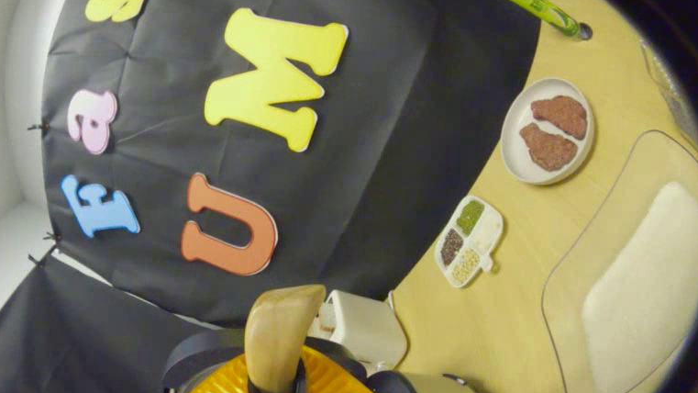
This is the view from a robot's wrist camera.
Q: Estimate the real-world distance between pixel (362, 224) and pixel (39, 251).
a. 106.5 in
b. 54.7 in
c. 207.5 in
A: b
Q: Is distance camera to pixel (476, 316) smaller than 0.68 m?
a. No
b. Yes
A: b
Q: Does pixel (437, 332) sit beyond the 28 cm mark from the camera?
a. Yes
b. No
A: a
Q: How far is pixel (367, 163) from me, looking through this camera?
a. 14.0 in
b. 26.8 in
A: b
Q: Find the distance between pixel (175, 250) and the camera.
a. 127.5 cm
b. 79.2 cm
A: b
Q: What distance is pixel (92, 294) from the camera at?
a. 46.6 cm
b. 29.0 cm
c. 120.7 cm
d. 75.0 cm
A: d
